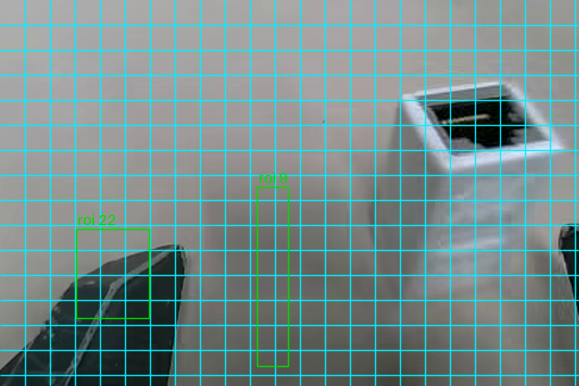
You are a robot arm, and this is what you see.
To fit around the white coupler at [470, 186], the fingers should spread twenty-six millimetres.
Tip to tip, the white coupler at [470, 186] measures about thirty-nine millimetres.
